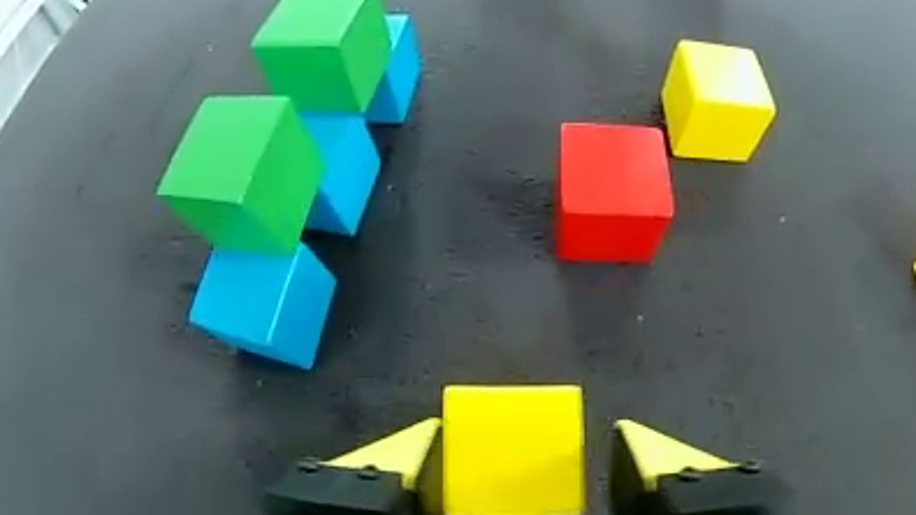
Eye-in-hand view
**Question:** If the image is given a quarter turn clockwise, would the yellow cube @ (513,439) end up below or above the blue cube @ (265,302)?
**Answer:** below

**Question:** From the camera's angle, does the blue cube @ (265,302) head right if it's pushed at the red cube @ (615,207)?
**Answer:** yes

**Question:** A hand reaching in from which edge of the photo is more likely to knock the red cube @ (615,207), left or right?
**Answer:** right

